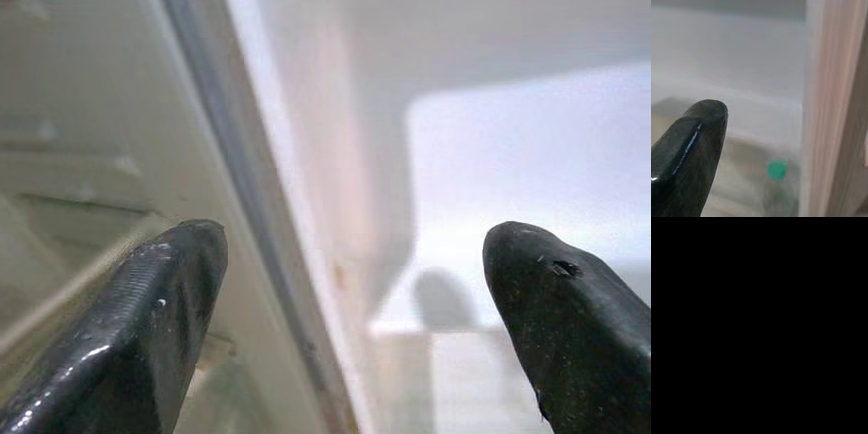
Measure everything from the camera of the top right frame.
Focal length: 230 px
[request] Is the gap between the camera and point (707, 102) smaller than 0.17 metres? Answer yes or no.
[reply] Yes
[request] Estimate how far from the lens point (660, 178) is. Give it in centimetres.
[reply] 6.2 centimetres
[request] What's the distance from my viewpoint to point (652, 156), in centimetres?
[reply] 6.7 centimetres
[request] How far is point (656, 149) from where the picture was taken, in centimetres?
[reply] 6.8 centimetres
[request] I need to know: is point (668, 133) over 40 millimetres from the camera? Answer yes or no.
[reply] Yes
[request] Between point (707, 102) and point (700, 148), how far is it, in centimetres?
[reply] 2.9 centimetres
